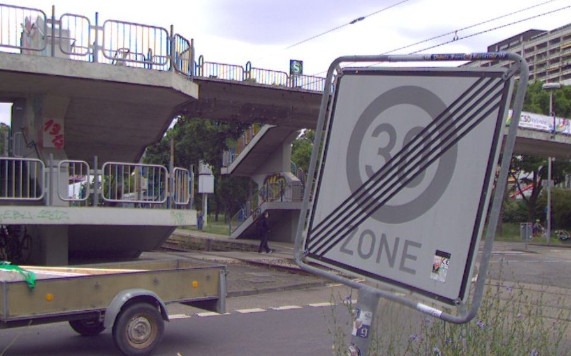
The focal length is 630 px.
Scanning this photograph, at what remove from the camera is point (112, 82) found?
13.4 meters

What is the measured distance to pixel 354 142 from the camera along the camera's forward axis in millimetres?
2632

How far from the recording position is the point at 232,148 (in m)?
41.5

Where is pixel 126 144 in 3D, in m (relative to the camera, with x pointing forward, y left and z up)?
(18.22, 4.69, 0.93)

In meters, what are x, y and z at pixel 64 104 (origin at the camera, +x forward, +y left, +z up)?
(14.90, 5.34, 1.71)

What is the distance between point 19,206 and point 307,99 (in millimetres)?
15670

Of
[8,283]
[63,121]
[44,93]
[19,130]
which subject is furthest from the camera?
[19,130]

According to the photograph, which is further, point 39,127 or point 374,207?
point 39,127

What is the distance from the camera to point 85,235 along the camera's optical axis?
1557 centimetres

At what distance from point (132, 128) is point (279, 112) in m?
10.9

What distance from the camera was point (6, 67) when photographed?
38.9 ft

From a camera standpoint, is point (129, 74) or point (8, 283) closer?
point (8, 283)

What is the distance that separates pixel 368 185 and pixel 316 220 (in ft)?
0.94

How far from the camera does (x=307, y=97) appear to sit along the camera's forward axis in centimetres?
2582

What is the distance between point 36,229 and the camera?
14.7 meters

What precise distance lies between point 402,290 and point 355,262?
1024 cm

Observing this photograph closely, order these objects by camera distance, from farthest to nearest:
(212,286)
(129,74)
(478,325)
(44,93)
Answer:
(44,93), (129,74), (478,325), (212,286)

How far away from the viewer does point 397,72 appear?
8.37ft

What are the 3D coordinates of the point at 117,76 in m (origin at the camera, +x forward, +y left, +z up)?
(12.94, 3.49, 2.03)

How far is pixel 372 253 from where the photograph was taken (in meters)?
2.50

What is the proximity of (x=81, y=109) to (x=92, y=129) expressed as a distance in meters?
1.01

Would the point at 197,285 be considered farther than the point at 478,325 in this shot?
No

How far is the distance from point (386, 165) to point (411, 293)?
32.9 ft
